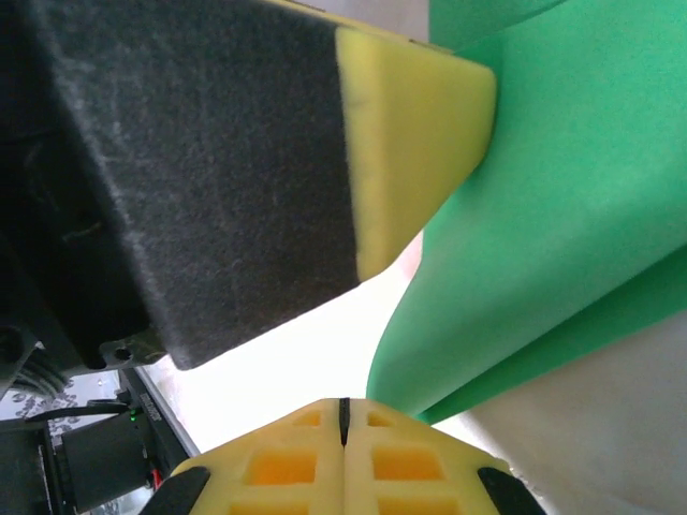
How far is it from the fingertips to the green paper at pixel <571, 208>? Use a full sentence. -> The distance separating the green paper at pixel <571, 208> from the fingertips is 6.2 cm.
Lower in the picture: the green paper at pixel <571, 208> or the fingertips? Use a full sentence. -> In the picture, the fingertips appear lower than the green paper at pixel <571, 208>.
